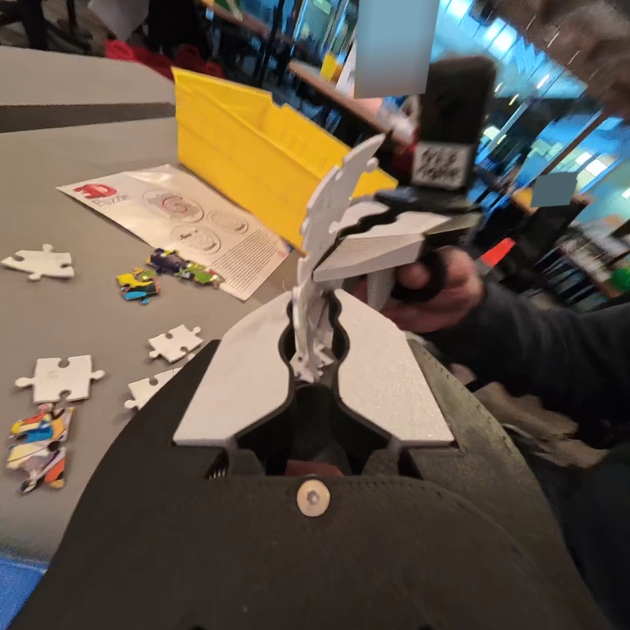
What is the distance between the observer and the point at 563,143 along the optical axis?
4.634 meters

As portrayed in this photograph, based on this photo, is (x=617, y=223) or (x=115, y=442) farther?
(x=617, y=223)

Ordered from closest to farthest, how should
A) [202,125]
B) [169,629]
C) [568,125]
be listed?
1. [169,629]
2. [202,125]
3. [568,125]

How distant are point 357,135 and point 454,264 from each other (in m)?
1.785

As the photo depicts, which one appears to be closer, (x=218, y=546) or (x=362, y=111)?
(x=218, y=546)

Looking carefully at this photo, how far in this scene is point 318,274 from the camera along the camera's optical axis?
121 mm

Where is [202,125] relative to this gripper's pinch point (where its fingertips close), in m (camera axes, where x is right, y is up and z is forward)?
(-0.139, 0.225, 0.185)

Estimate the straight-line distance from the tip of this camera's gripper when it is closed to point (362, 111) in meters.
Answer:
1.632

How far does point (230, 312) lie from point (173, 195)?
7.48 inches

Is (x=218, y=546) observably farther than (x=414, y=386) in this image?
No

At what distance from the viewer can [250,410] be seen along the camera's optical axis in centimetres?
6.9

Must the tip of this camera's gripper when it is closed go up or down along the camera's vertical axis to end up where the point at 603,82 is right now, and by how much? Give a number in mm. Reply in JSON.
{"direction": "up", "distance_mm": 3555}

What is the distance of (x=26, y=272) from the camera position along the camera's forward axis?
19.3 cm

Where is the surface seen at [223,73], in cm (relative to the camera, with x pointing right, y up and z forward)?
(-99.7, 264.3, 289.5)

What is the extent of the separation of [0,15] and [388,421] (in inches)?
123.28

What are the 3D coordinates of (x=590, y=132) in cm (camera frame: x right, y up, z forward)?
(469.2, 312.0, 450.8)

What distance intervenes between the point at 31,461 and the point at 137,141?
0.409 metres

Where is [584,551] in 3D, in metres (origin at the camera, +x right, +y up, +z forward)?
(0.228, -0.200, 0.223)

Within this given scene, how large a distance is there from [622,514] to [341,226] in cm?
33.0

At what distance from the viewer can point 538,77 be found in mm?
4479

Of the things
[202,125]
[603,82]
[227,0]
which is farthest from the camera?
[603,82]

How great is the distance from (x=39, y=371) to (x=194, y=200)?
0.257 meters

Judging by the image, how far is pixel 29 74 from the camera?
1.174 feet

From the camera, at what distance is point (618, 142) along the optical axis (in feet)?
13.920

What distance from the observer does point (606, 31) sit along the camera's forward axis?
3510 mm

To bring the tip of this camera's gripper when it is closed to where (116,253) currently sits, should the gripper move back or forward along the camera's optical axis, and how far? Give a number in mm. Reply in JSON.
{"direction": "forward", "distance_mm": 95}

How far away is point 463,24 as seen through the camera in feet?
14.043
